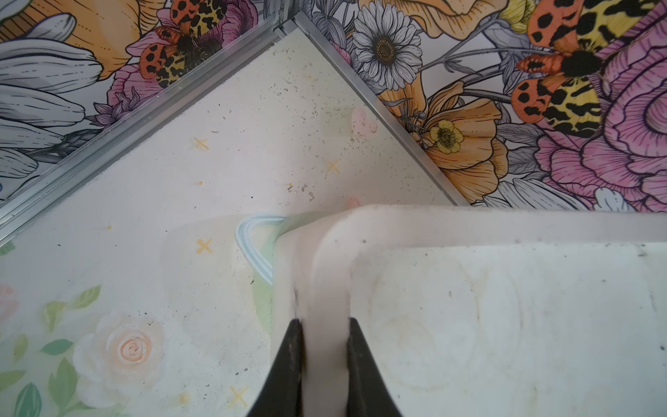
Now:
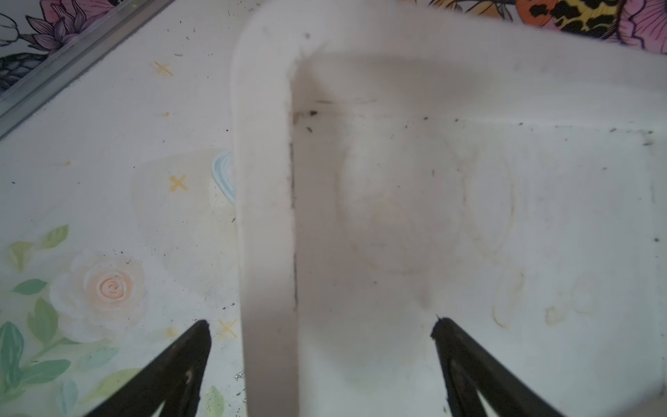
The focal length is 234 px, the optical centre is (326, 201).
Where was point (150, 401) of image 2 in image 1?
on the gripper
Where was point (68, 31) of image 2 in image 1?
[123, 110]
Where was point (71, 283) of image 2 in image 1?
[95, 344]
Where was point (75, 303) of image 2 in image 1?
[96, 364]
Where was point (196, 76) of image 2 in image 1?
[228, 149]
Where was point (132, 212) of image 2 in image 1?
[160, 274]
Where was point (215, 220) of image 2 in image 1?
[235, 283]
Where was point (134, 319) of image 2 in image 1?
[149, 383]
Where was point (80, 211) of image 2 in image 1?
[113, 272]
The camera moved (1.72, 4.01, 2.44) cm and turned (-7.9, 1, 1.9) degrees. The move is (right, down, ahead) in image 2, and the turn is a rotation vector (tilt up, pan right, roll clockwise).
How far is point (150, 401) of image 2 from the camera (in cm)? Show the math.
Match in image 1: it moves with the camera, so can't triangulate
Estimated depth: about 6.5 cm
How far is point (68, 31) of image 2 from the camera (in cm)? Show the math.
Match in image 1: (123, 110)
Lens distortion: small, but non-square pixels can throw off triangulation
Estimated depth: about 27.7 cm
